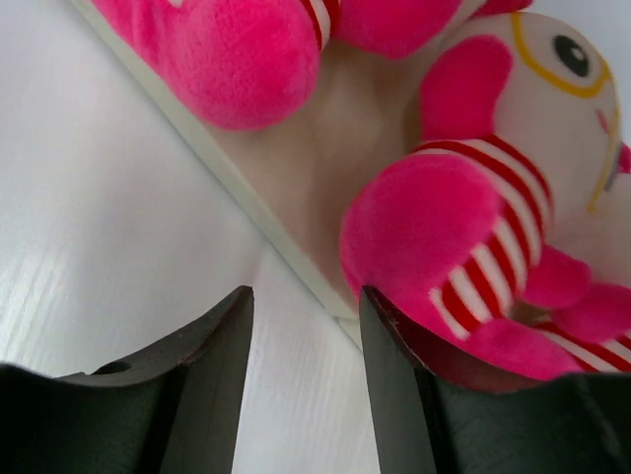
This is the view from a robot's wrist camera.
Question: Is the pink toy seen at (452, 229) inside 0.03 metres of the manipulator's finger tips?
[A] Yes
[B] No
Answer: [B]

